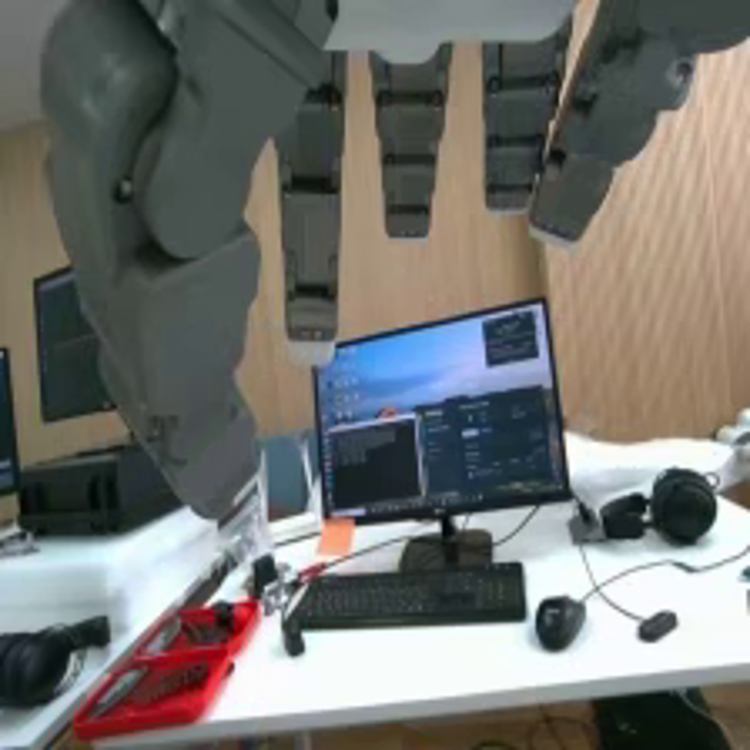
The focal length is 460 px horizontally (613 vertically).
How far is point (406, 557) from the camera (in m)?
1.041
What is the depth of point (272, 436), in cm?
265.5
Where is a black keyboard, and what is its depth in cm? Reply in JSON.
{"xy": [493, 590], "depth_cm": 83.4}
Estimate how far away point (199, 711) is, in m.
0.672
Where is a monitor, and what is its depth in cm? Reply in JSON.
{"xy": [71, 386], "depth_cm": 128.9}
